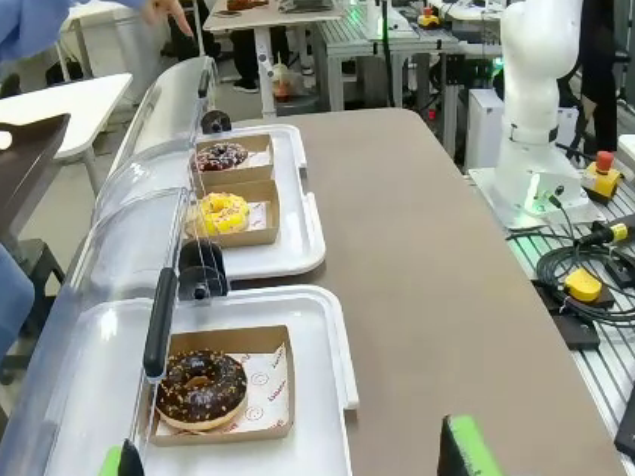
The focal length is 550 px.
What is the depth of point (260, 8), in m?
2.28
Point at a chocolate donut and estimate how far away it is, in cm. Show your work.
Pixel: (203, 384)
Opposite edges: (159, 390), (245, 390)
Span in the image = 245 − 159 = 86 px
Physical span ≈ 8.2 cm
Depth = focal length × physical span / span in the image = 550 × 8.2 / 86 = 52.4 cm
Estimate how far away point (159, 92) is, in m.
0.79
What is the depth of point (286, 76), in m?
2.90
